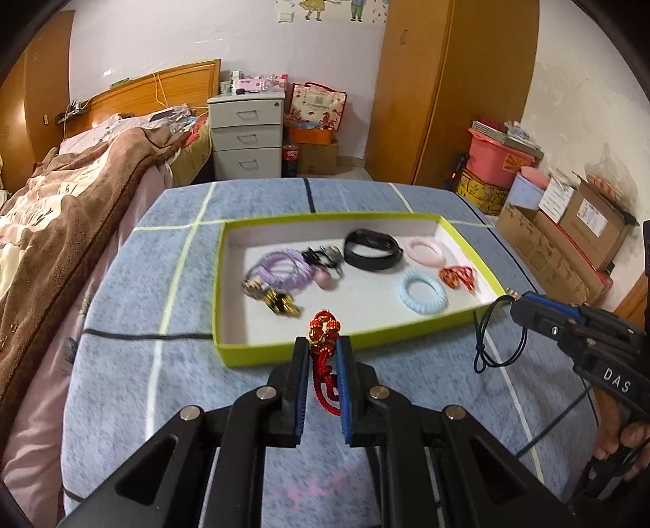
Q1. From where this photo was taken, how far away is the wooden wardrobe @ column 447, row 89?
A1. 71.2 cm

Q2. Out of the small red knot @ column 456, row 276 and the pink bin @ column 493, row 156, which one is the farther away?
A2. the pink bin

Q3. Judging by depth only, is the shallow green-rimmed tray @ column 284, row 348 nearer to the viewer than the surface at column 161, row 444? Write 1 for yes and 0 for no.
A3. 0

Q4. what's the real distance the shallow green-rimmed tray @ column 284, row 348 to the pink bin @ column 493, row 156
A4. 111.1 cm

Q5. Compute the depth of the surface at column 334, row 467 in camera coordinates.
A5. 13.1 cm

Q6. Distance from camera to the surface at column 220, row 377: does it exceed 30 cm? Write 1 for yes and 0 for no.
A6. 0

